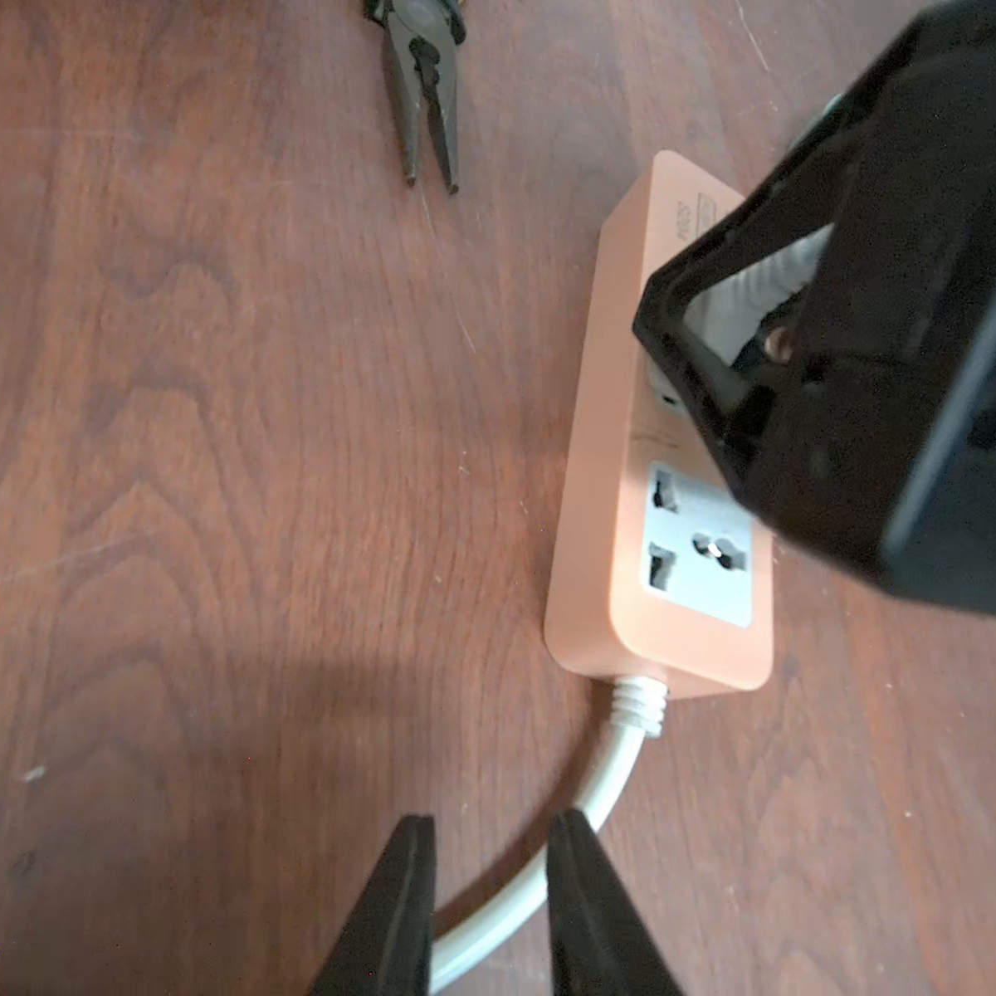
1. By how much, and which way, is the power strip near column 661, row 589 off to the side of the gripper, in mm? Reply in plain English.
The side-to-side move that centers the gripper on the power strip near column 661, row 589 is 36 millimetres to the right.
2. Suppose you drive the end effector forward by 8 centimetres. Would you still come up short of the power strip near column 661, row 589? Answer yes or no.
No.
